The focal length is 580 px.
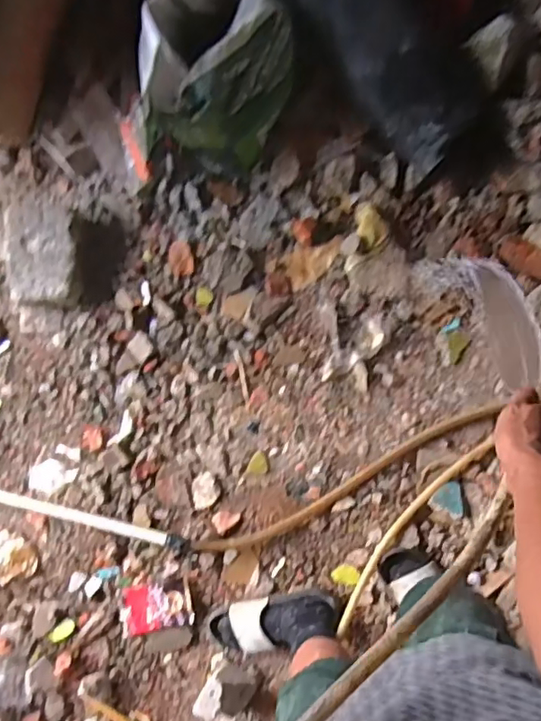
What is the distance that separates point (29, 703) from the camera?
122.9 centimetres

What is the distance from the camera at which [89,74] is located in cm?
128.9

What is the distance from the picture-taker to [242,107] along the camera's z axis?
3.989 ft

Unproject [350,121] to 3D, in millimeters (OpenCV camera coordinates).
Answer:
(172, -488, 1291)

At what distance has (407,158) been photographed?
123.8cm

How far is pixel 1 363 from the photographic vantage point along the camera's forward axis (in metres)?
1.38

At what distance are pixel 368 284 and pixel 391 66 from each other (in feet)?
1.31

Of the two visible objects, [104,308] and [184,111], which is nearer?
[184,111]

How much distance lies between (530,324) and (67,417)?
1.01 meters

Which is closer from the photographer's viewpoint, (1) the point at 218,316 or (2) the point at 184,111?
(2) the point at 184,111

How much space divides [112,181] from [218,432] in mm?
587

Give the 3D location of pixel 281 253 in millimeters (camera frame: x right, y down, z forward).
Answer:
(28, -222, 1300)

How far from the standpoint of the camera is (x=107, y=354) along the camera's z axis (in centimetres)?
132.5

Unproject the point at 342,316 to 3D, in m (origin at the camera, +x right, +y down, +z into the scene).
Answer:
(0.154, -0.087, 1.246)

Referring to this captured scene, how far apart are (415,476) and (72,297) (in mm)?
832

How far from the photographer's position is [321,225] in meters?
1.29

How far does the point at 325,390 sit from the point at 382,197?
429 millimetres

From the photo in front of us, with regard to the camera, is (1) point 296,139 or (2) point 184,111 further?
(1) point 296,139

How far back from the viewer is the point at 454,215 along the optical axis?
1279 millimetres

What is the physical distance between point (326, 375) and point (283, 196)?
0.40 meters

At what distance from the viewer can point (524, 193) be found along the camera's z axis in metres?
1.24
